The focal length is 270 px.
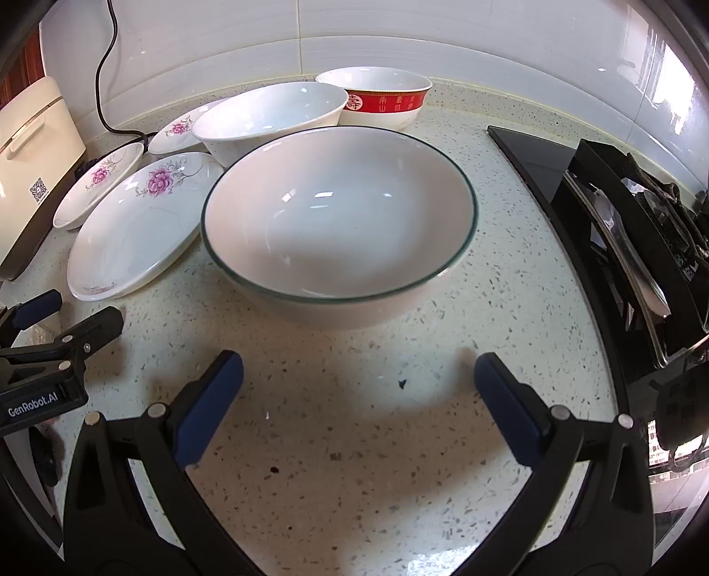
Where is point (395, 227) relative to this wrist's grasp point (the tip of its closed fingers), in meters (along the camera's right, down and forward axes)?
(0.018, -0.060, 0.000)

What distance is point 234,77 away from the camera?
0.816ft

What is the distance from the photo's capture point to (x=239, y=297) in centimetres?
13.1

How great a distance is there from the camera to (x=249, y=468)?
83 millimetres

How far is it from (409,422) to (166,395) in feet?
0.38

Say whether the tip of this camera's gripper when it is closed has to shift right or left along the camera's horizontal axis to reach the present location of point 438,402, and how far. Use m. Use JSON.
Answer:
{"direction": "right", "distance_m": 0.034}

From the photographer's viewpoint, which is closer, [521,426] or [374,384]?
[521,426]

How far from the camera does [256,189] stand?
0.12m

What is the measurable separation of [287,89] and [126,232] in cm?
17.7

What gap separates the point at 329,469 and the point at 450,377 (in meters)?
0.07

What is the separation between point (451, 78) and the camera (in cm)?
25.0

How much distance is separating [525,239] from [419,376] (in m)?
0.12

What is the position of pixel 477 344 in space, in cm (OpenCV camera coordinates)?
(5.7, 3.2, 11.6)

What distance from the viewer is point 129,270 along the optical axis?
5.48 inches

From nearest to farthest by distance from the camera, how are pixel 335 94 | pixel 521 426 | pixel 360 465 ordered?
1. pixel 521 426
2. pixel 360 465
3. pixel 335 94

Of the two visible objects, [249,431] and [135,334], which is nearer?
[249,431]

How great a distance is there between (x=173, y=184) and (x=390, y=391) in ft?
0.74

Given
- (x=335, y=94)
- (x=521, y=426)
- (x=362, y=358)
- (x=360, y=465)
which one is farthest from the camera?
(x=335, y=94)

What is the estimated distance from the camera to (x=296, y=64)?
24.5cm

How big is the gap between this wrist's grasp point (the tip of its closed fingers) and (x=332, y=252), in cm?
5.0

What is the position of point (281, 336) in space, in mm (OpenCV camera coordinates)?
(-35, 28, 119)

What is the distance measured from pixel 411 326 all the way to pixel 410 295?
2.13 inches

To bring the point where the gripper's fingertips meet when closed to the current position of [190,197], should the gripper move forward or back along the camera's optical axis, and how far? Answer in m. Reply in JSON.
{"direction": "forward", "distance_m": 0.049}

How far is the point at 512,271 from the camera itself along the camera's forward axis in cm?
14.1

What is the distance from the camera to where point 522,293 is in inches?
5.20

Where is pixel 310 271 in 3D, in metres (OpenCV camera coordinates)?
(-0.022, -0.002, 0.125)
